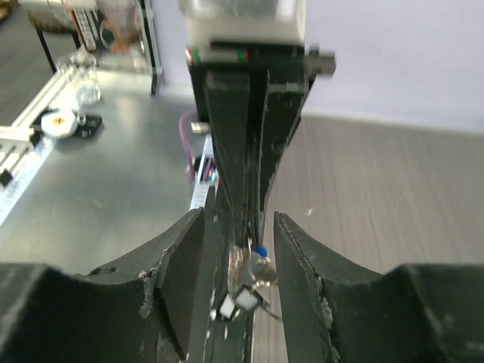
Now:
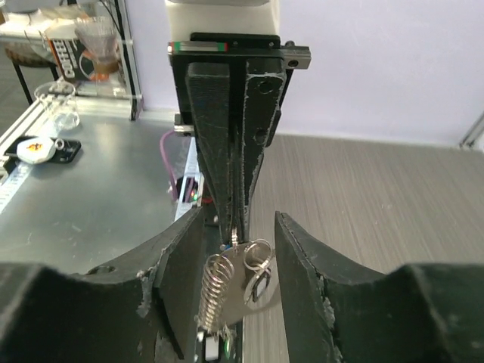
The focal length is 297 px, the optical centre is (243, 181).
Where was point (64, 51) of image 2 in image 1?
[85, 20]
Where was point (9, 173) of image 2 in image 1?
[34, 146]
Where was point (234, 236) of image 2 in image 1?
[249, 241]
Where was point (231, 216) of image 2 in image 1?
[245, 222]
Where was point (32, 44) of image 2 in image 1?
[54, 12]
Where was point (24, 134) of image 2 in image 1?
[48, 106]
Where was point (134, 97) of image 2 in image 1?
[154, 70]
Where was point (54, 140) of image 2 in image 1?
[76, 114]
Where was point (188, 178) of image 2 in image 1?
[206, 158]
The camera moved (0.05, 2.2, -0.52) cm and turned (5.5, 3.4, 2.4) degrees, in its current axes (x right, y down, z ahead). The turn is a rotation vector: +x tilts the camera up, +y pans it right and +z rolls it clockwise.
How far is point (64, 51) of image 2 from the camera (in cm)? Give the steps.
Match in image 1: (85, 20)
Lens distortion: small
Corrected for the turn = (85, 20) rotated by (-5.5, -3.4, -2.4) degrees = (63, 57)
Disparity in y = 57 - 51 = 6 px, too small to triangulate
Depth by eye ≈ 87.2 cm
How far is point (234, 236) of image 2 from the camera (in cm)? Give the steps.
Match in image 1: (249, 241)
Lens distortion: small
Corrected for the turn = (249, 241) rotated by (-5.5, -3.4, -2.4) degrees = (234, 271)
Disparity in y = 271 - 236 = 35 px
Pixels from centre = 271 - 181 = 90 px
Depth = (focal length × move down - pixels from centre × move ahead) / disparity = (297 × 2.2 - 90 × (-0.52)) / 35 = (653.4 - (-46.8)) / 35 = 700.2 / 35 = 20.0 cm
